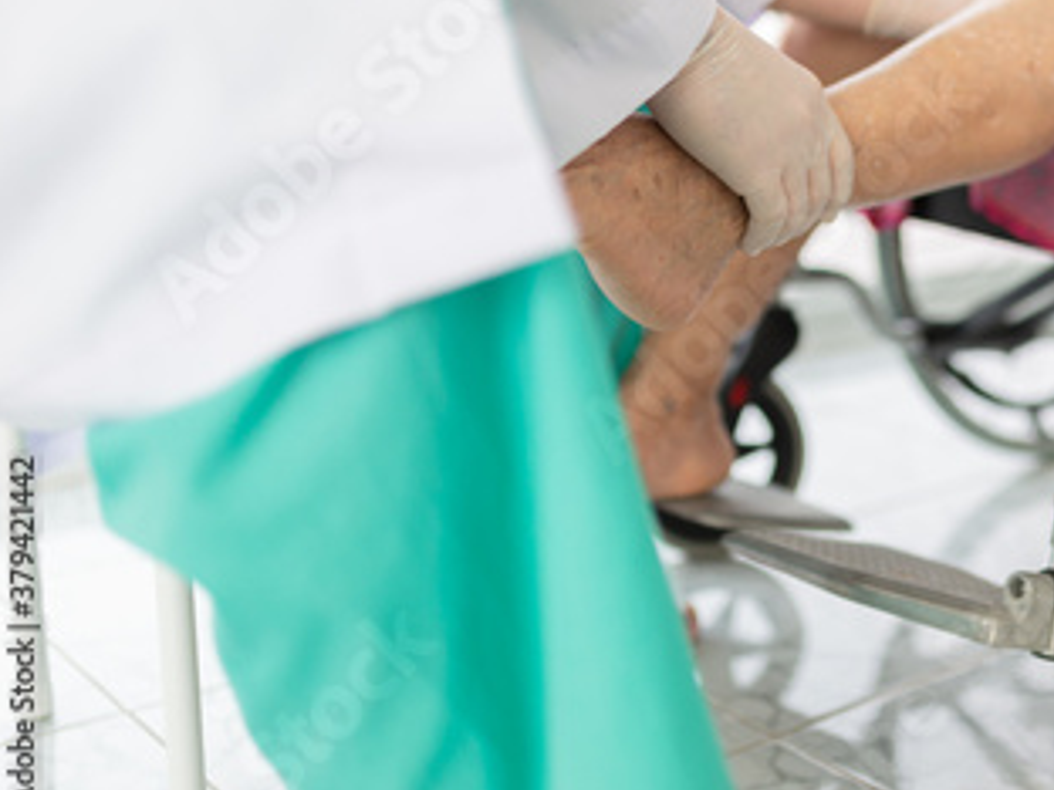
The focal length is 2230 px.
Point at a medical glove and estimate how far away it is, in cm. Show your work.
Location: (761, 133)
Edges: (700, 45), (822, 221)
Apparent span = √((822 − 700)² + (221 − 45)²) = 214 px
Actual span ≈ 11.3 cm
Distance = focal length × actual span / apparent span = 2230 × 11.3 / 214 = 117.8 cm
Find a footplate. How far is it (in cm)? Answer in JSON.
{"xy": [923, 589], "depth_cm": 151.5}
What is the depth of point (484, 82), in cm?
96.0
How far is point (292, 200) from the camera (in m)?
0.968
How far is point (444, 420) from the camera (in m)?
1.004
